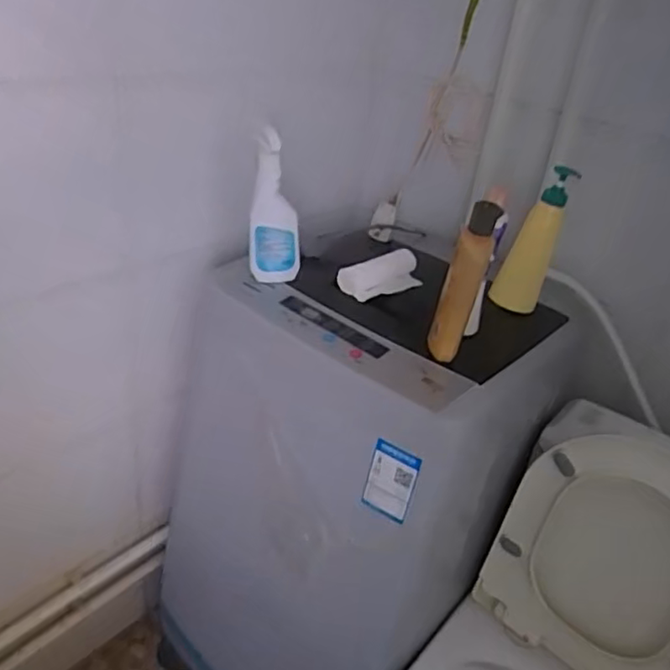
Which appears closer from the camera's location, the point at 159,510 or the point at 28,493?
the point at 28,493

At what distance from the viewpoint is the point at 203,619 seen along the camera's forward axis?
1.364 metres

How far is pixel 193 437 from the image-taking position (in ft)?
4.399

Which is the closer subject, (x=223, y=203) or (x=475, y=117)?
(x=223, y=203)

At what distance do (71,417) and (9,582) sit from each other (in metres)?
0.323

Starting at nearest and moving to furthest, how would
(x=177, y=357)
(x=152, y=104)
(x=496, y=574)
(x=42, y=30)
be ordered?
(x=42, y=30) < (x=152, y=104) < (x=496, y=574) < (x=177, y=357)

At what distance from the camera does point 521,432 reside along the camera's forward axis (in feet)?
3.401

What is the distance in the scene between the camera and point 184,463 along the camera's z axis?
53.92 inches

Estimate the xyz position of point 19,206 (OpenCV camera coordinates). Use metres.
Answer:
(-0.493, -0.200, 1.003)

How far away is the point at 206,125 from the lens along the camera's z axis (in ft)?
2.981

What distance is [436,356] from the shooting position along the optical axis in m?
0.900

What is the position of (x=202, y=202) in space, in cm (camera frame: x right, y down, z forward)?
(-21.0, -21.0, 101.6)

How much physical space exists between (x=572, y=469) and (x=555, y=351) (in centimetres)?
18.8

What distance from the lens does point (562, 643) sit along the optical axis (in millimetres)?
1074

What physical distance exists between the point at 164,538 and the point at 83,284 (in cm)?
61.2

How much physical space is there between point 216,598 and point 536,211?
101.2 cm

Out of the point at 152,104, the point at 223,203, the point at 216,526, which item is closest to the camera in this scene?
the point at 152,104

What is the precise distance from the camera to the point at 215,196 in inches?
39.48

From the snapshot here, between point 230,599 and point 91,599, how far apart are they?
0.922ft

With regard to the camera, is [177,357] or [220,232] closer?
[220,232]

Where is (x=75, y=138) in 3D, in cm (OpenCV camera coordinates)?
(-37.4, -28.2, 92.3)

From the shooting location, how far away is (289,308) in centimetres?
97.0

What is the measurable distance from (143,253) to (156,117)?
0.265m
